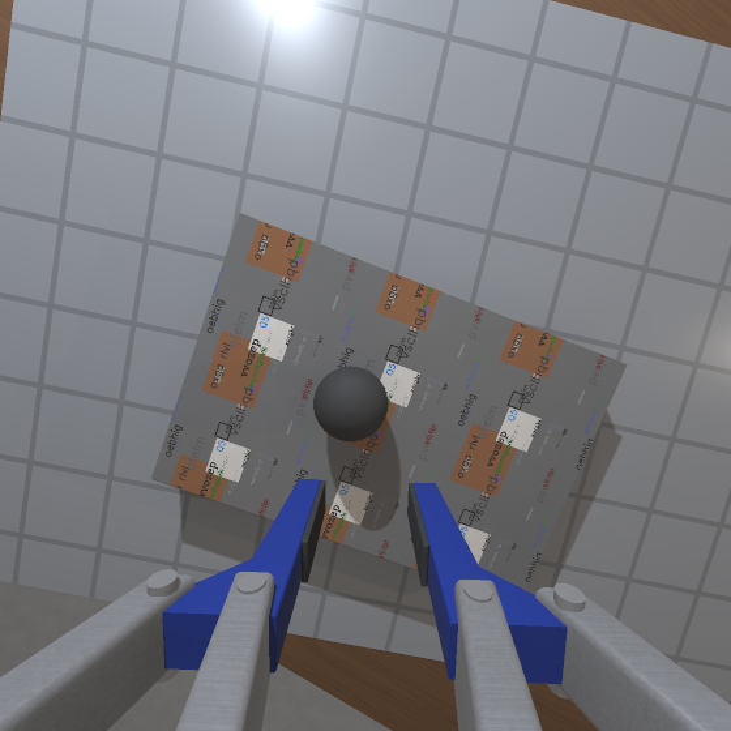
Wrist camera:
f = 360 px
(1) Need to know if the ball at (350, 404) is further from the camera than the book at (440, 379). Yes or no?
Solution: No
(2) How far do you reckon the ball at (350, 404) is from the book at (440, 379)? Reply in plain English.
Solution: My estimate is 6.6 centimeters.
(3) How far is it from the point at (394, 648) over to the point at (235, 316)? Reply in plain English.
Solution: I'd say 26.2 centimeters.
